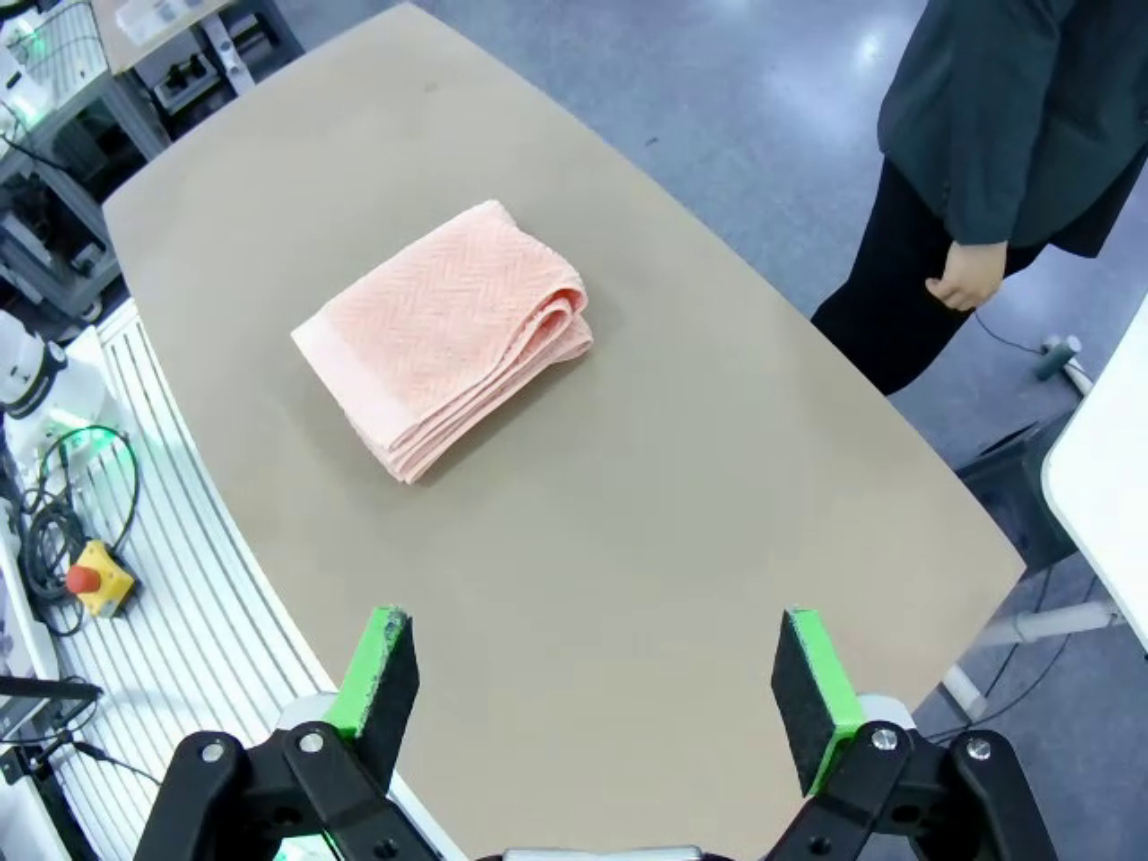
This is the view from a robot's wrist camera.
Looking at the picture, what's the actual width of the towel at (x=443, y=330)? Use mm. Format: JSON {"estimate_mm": 245}
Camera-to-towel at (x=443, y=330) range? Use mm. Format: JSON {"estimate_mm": 597}
